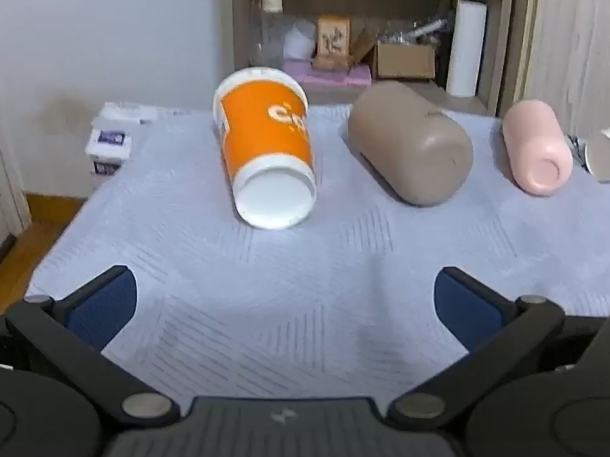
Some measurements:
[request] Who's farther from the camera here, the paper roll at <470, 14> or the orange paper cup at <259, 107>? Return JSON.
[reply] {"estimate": "paper roll"}
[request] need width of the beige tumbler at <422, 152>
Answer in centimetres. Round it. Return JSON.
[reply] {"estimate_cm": 7}
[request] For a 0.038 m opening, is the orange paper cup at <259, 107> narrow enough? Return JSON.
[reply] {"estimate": false}
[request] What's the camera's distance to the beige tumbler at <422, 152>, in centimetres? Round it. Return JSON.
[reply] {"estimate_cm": 34}
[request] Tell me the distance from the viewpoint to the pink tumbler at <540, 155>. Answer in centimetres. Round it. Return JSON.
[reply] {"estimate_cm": 36}
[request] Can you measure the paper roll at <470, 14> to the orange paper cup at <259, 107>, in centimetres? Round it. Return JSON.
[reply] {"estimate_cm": 58}
